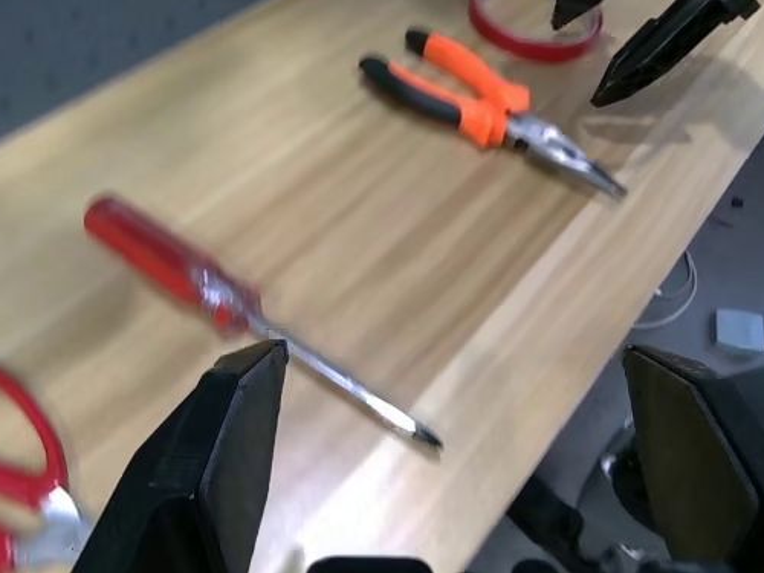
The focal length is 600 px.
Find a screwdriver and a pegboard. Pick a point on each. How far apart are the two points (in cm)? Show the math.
Screwdriver: pixel (148, 246), depth ≈ 25.3 cm
Pegboard: pixel (23, 35), depth ≈ 27.0 cm
Offset across the image ≈ 11.6 cm
Depth offset = 27.0 − 25.3 = 1.7 cm
Distance = √(offset across the image² + depth offset²) = √(11.6² + 1.7²) = 11.7 cm
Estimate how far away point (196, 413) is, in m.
0.094
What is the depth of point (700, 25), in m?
0.295
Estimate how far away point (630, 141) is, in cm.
34.0
